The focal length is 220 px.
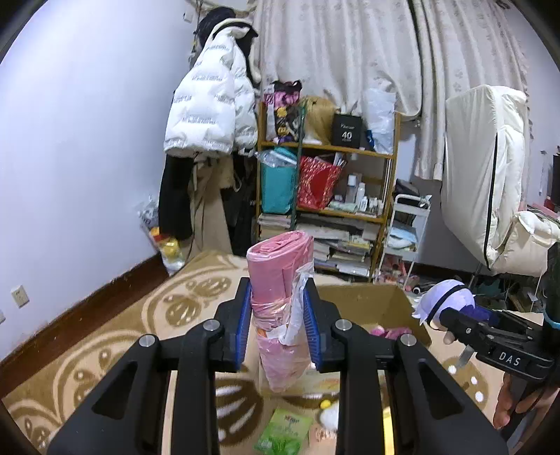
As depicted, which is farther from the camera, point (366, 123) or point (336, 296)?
point (366, 123)

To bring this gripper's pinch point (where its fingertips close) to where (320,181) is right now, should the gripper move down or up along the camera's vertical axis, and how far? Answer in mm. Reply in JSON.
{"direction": "up", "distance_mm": 265}

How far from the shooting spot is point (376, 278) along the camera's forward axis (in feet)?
3.59

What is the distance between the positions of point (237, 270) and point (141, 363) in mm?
536

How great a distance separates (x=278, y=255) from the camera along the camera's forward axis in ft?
0.37

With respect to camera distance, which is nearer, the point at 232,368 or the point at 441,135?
the point at 232,368

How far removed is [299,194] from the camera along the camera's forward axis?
1.08 meters

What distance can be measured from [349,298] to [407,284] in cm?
106.2

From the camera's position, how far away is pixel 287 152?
3.337ft

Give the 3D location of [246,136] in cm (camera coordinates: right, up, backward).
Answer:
(-14.2, 43.2, -94.0)

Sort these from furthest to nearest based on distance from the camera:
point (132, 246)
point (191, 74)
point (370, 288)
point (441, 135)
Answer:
point (132, 246) → point (441, 135) → point (191, 74) → point (370, 288)

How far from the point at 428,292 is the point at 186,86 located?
100.9 centimetres

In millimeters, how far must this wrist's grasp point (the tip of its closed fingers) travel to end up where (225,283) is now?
422

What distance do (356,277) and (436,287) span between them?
3.440 feet

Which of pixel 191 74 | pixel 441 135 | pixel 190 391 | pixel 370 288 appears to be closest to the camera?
pixel 190 391

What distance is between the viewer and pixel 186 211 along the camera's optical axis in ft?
3.43

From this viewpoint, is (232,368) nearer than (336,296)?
Yes

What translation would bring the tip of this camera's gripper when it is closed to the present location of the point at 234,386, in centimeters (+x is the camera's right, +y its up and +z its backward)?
(-6.4, -20.4, -12.8)

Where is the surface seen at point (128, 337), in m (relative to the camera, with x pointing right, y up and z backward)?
(-0.296, -0.217, -0.313)

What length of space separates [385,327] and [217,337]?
15.66 inches

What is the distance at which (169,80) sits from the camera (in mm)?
976

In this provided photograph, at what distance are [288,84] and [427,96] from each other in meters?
0.76

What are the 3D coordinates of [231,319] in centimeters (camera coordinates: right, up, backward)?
(-1.9, -3.8, -8.4)

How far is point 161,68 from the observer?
2.904 feet

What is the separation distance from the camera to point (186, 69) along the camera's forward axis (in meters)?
1.04

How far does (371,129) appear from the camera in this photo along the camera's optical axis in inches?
35.15

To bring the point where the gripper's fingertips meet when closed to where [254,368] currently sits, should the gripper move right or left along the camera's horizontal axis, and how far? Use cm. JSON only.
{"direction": "left", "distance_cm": 3.6}
